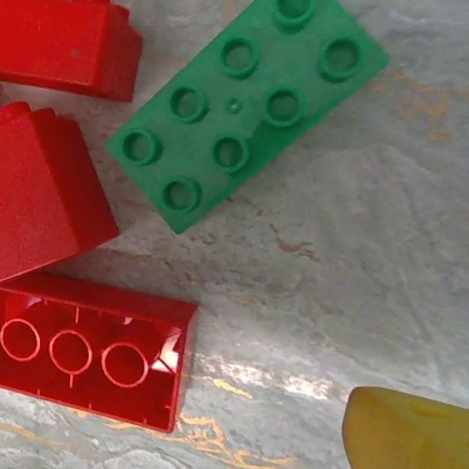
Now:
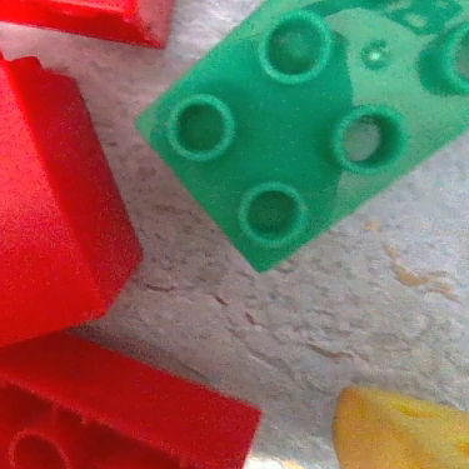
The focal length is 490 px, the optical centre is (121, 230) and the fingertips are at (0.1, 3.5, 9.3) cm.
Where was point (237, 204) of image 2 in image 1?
[161, 192]
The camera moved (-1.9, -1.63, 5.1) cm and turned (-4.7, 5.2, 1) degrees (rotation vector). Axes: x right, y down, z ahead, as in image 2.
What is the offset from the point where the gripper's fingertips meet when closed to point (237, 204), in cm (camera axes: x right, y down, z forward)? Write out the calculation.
Match in image 1: (161, 192)
Lens distortion: small
With the camera's turn undone = (161, 192) rotated by (4.7, -5.2, -1) degrees = (116, 151)
Disparity in x = 116 − 237 = -121 px
Pixels from centre = 116 − 121 = -5 px
Depth = (focal length × move right − pixels from centre × move ahead) ÷ disparity = (490 × (-1.9) − (-5) × 5.1) ÷ (-121) = (-931 − (-25.5)) ÷ (-121) = -905.5 ÷ (-121) = 7.5 cm
Right of the camera = (x − centre x) × depth ÷ focal length = (237 − 121) × 7.5 ÷ 490 = 1.8 cm
Down from the camera = (y − centre y) × depth ÷ focal length = (204 − 230) × 7.5 ÷ 490 = -0.4 cm
Offset = (right, down, depth) − fingertips = (1.8, -0.4, 7.5) − (0.1, 3.5, 9.3) = (1.7, -3.9, -1.8) cm
Between the fingers? no
